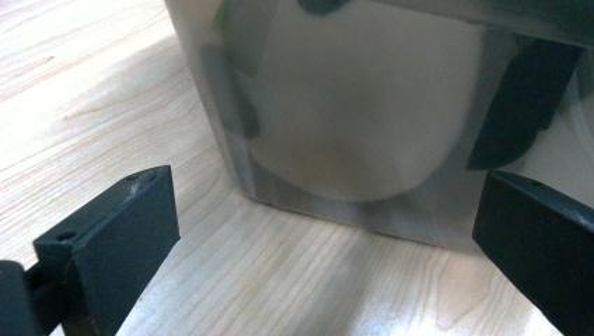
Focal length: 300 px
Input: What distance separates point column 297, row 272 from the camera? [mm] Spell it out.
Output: One hundred forty-two millimetres.
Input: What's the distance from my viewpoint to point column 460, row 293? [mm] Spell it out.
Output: One hundred forty-three millimetres.
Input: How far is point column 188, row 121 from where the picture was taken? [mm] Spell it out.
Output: One hundred eighty-five millimetres.
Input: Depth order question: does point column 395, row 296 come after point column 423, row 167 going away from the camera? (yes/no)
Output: Yes.
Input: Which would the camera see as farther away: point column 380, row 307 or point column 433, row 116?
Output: Point column 380, row 307.
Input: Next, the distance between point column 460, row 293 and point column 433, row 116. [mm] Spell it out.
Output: Ninety-five millimetres.
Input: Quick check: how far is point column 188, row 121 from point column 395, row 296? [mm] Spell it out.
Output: One hundred forty-nine millimetres.
